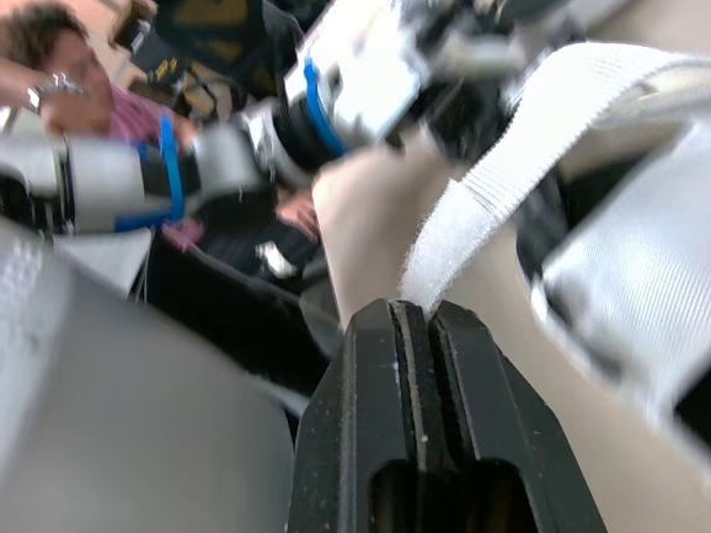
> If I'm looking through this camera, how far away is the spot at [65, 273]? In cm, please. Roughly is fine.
roughly 26 cm
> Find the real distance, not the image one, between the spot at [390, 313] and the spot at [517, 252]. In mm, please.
roughly 177 mm
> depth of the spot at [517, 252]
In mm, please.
roughly 238 mm
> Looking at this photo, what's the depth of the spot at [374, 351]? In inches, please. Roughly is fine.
roughly 3 in
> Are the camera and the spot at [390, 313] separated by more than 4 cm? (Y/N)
Y
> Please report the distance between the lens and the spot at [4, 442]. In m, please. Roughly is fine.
roughly 0.19 m
